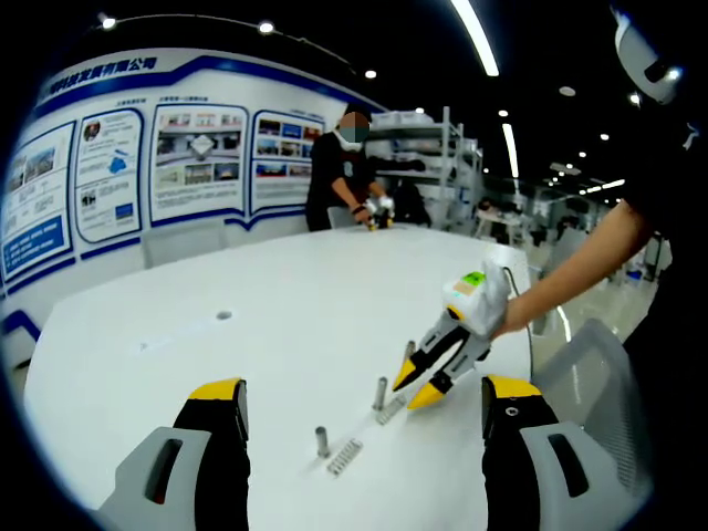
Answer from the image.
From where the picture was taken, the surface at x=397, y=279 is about 740 millimetres away.
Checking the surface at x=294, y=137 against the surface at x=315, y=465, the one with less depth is the surface at x=315, y=465.
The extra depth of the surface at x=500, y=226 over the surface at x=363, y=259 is 3455 millimetres.
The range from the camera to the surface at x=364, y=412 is 277 millimetres.
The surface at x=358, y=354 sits 394 millimetres from the camera.
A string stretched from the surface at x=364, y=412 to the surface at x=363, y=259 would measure 683 millimetres.
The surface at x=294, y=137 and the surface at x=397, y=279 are 2288 millimetres apart.
